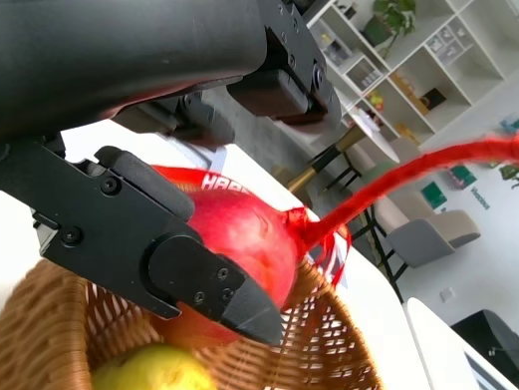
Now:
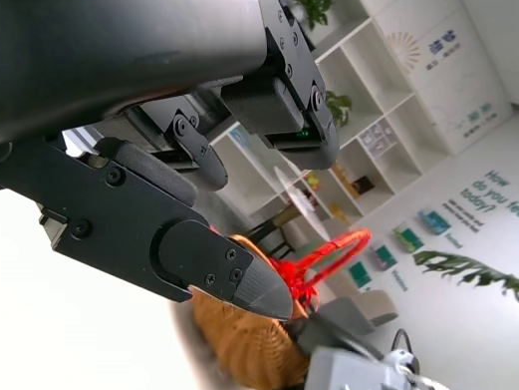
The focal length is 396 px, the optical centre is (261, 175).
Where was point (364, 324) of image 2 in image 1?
[441, 246]
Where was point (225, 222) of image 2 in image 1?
[286, 152]
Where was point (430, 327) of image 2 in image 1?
[518, 246]
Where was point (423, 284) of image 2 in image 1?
[511, 200]
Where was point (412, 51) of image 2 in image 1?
out of view
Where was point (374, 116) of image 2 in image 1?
[443, 17]
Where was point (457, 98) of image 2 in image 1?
out of view
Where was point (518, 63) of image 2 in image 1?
out of view
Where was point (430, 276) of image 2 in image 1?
out of view
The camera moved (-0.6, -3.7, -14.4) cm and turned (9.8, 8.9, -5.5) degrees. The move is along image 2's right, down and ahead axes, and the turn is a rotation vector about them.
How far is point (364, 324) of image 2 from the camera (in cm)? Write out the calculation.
In image 1: (441, 246)
Lens distortion: small
Without the rotation = (441, 246) rotated by (-9.8, -8.9, 5.5) degrees = (367, 327)
Shift in x = 367 - 364 = 3 px, too small to triangulate
Depth by eye ~ 272.7 cm
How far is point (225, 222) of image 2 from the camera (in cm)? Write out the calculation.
In image 1: (286, 152)
Lens distortion: small
Without the rotation = (286, 152) rotated by (-9.8, -8.9, 5.5) degrees = (223, 220)
Shift in x = 223 - 225 = -2 px, too small to triangulate
Depth by eye ~ 358.0 cm
